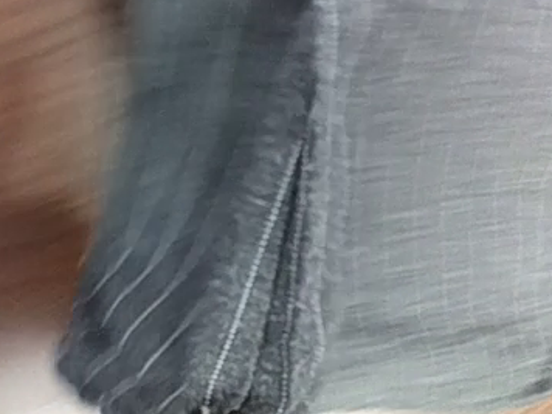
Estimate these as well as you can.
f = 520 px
### Work out how far the shirt at (445,86) is from the camera's viewpoint. Give it in cm. Digits only.
17.8

### I want to know how far the shirt at (445,86) is from the spot at (110,366). Give it in cm. Digits only.
14.7

### Depth to the spot at (504,84), please. Give it in cm. Digits only.
18.5

### Estimate the camera's range to the spot at (475,51). Give it in cm. Digits only.
18.1

### What distance is the spot at (169,351) from the camera at? Give it in cm. Digits only.
14.1

### Find the distance between the spot at (169,351) and the spot at (504,84). Give it in cm. Digits only.
15.3

### Need depth of the spot at (110,366) from the camera. Give it in cm. Digits only.
15.0

### Find which of the spot at (62,0) and the spot at (379,281) lies farther from the camera.
spot at (379,281)

